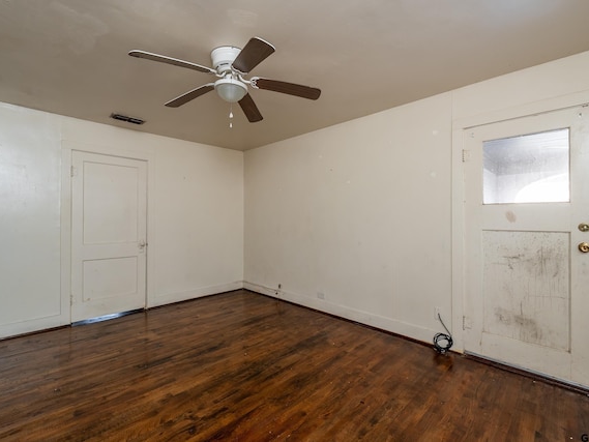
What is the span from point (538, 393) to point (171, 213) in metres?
4.58

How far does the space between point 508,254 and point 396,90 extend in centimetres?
183

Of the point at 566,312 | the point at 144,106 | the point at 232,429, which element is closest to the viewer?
the point at 232,429

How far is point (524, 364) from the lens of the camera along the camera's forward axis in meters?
2.45

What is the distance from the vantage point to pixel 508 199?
2.55 m

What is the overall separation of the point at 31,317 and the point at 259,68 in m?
3.71

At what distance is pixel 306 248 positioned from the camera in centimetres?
424

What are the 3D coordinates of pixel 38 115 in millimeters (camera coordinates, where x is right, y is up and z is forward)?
(-2949, 1217, 3275)

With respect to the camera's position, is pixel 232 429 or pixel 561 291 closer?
pixel 232 429

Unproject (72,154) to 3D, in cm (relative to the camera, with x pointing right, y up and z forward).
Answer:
(-274, 82, 352)

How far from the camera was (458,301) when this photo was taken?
280 cm

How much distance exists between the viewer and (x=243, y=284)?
529cm

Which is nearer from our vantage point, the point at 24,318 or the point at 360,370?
the point at 360,370

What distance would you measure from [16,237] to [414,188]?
4.43 metres

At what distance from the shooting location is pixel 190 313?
3967 millimetres

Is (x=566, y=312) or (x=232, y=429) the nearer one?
(x=232, y=429)

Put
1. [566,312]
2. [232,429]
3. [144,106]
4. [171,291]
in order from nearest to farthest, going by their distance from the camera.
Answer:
[232,429], [566,312], [144,106], [171,291]

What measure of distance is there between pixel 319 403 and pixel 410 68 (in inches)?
107

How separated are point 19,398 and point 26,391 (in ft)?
0.25

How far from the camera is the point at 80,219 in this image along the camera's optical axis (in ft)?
11.8

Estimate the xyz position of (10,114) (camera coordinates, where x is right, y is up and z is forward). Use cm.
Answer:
(-311, 117, 311)

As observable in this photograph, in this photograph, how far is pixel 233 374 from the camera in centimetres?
241

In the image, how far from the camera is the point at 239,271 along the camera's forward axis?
526 cm
